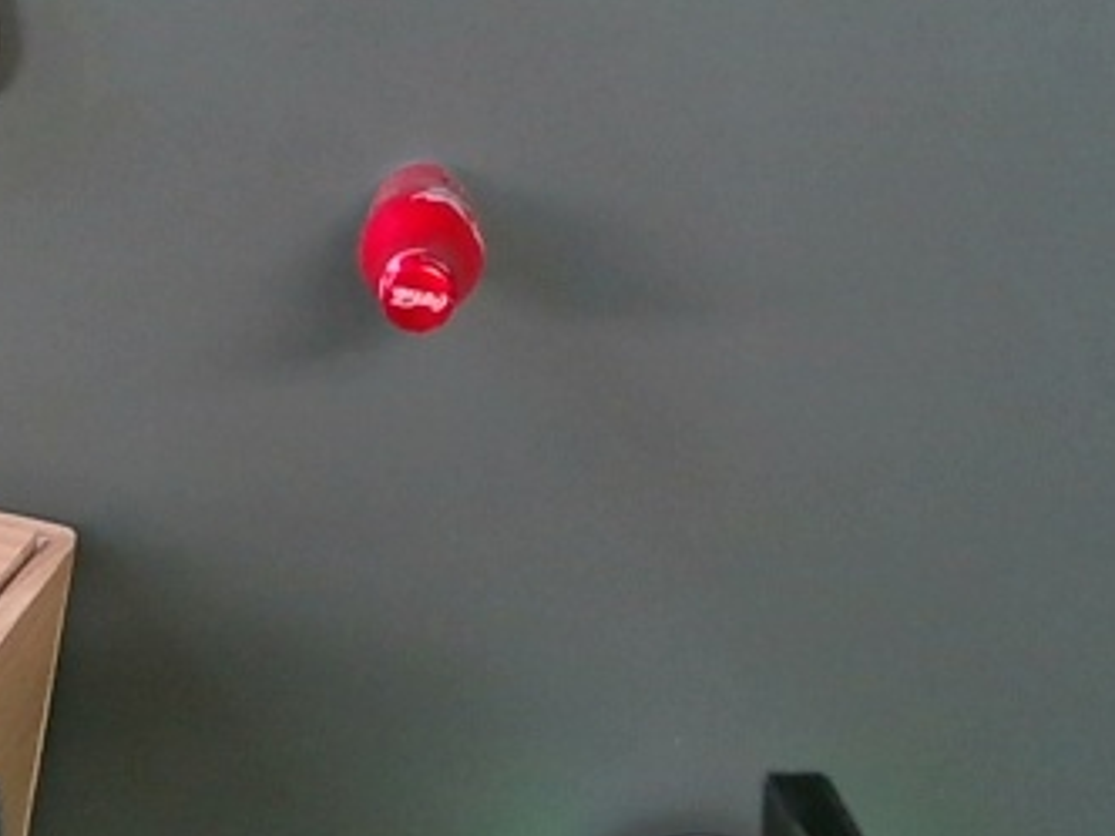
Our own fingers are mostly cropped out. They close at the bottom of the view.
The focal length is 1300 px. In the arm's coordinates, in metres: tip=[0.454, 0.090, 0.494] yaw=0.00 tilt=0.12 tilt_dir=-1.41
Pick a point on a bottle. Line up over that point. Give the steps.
Bottle: at (421, 250)
Where the gripper would land: (406, 274)
Gap right in the picture ≈ 0.006 m
Gap up in the picture ≈ 0.008 m
Picture right, in the arm's axes = (cos(yaw), sin(yaw)) = (cos(0.00), sin(0.00)) = (1.000, 0.000)
Picture up, in the arm's axes = (-sin(yaw), cos(yaw)) = (0.000, 1.000)
Move = gap right * picture right + gap up * picture up = 0.006 * (1.000, 0.000) + 0.008 * (0.000, 1.000) = (0.006, 0.008) m
Goal = tip + move = (0.454, 0.090) + (0.006, 0.008) = (0.460, 0.098) m
Distance to move = sqrt(0.006^2 + 0.008^2) = 0.010 m
Lined up before the move (within 0.02 m)? 0.010 < 0.02, so yes
